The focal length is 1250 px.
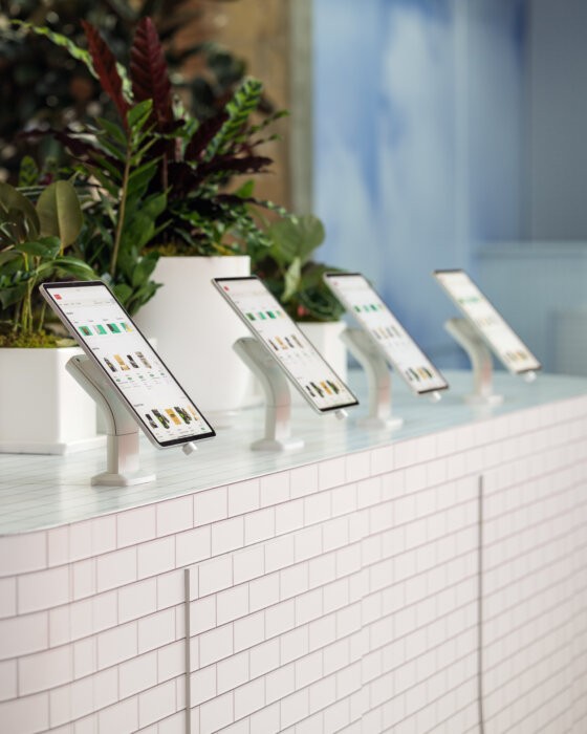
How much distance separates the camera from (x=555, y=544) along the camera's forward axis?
2.92m

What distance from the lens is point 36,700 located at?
61.0 inches

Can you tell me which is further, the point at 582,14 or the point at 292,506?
the point at 582,14

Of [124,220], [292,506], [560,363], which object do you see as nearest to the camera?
[292,506]

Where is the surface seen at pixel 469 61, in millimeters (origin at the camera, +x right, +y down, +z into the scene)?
(1106, -1924, 7902)

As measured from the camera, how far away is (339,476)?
6.99 feet

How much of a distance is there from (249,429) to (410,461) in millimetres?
386

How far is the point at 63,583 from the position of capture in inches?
62.0

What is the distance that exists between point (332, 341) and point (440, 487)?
0.69 m

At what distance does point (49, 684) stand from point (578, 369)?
664 centimetres

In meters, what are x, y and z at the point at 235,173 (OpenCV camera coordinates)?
(-0.12, -0.41, 2.69)

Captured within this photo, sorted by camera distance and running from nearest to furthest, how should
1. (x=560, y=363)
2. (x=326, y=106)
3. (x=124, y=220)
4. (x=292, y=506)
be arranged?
(x=292, y=506), (x=124, y=220), (x=326, y=106), (x=560, y=363)

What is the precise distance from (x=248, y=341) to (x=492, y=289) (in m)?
6.16

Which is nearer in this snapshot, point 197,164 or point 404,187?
point 197,164

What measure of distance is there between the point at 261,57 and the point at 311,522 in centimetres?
466

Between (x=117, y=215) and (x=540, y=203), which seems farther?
(x=540, y=203)

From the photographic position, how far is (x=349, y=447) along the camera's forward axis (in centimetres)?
226

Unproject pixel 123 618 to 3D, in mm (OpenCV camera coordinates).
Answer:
(-226, 333, 1666)

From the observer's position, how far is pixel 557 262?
789cm

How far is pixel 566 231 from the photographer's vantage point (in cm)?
888

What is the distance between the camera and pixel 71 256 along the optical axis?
2441mm

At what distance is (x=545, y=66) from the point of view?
870 centimetres

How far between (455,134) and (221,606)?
6.33 metres
